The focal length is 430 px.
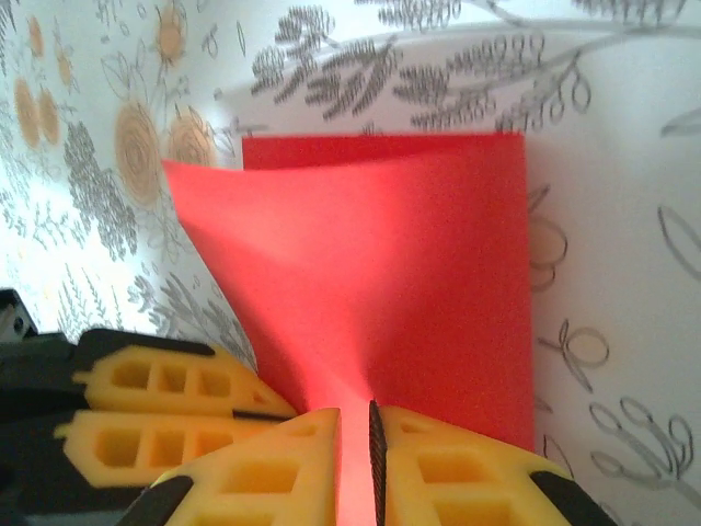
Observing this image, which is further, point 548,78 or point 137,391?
point 137,391

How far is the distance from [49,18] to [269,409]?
0.215 metres

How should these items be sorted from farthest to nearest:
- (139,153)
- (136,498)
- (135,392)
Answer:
(139,153), (135,392), (136,498)

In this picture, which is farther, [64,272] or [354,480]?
[64,272]

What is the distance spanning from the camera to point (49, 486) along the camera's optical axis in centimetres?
9.3

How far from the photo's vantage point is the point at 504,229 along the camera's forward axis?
0.076 metres

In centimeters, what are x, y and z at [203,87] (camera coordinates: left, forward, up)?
(4.8, 13.5, 5.6)

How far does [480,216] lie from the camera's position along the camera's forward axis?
0.075 meters

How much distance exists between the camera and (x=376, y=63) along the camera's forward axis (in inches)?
3.64

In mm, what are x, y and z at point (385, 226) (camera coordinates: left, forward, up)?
(-6, 85, 7)

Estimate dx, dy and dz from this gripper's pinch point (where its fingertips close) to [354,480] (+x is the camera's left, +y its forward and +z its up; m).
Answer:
(0.001, 0.030, -0.028)

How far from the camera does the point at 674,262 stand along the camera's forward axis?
0.214 feet

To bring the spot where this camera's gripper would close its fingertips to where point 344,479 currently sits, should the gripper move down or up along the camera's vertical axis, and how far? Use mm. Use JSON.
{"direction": "down", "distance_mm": 29}

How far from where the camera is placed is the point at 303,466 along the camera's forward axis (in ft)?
0.217

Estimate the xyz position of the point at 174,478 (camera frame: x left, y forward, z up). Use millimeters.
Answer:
(26, 62, -32)

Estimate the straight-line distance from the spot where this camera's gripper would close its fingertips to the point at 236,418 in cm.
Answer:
4.9

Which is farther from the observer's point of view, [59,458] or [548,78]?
[59,458]

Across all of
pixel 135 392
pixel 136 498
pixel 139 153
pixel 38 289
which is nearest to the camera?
pixel 136 498

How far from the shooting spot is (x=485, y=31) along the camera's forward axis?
0.076 m

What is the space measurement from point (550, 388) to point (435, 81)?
64 mm

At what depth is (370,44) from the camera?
92mm

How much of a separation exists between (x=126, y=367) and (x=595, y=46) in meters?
0.136

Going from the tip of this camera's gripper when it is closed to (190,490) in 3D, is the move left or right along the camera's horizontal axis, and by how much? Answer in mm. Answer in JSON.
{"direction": "left", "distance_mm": 24}

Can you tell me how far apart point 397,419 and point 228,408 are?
65 millimetres

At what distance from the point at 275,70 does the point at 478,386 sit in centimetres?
9.2

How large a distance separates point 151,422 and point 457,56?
11.4cm

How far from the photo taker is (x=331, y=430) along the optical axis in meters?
0.077
